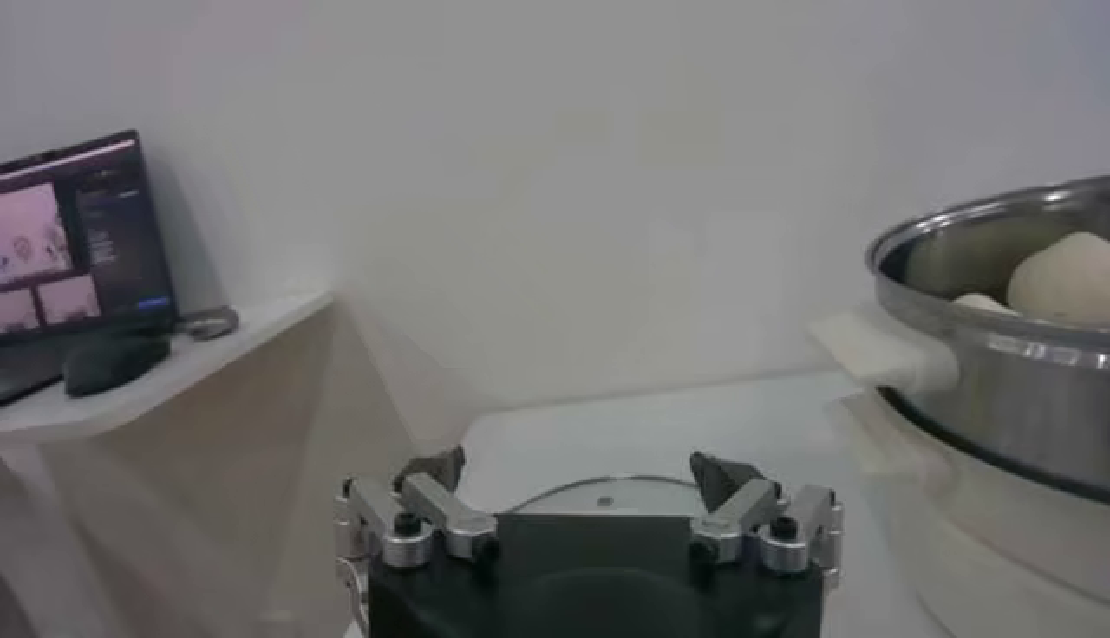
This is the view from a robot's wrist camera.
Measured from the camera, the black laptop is 30.2 in away.
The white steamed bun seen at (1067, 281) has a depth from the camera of 13.8 in.
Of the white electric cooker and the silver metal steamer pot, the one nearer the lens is the silver metal steamer pot.
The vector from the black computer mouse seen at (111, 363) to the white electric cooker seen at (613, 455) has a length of 19.6 in.
